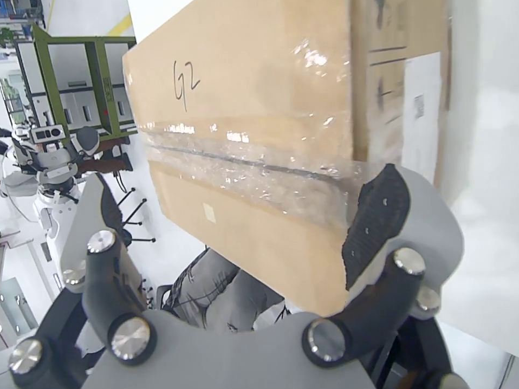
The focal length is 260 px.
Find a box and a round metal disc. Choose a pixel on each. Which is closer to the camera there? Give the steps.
Box: pixel (313, 58), depth ≈ 12.6 cm
Round metal disc: pixel (24, 358), depth ≈ 5.6 cm
Depths: 5.6 < 12.6
Answer: round metal disc
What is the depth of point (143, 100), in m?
0.313
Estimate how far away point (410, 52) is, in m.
0.148
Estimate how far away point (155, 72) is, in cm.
26.6
